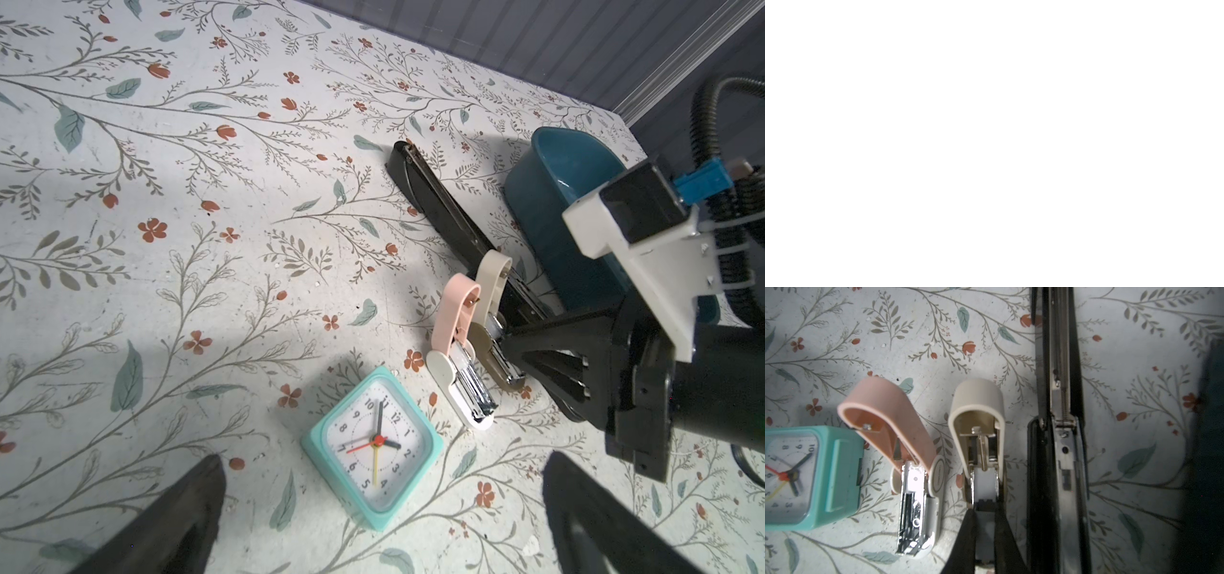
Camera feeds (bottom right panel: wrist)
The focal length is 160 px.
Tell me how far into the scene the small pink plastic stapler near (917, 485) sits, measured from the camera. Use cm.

~10 centimetres

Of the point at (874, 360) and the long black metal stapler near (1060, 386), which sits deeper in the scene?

the point at (874, 360)

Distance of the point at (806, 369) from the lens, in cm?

~15 centimetres

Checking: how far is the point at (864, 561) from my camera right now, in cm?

~12 centimetres

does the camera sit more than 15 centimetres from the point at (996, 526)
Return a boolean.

false

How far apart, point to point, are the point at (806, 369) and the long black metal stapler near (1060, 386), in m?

~0.22 metres

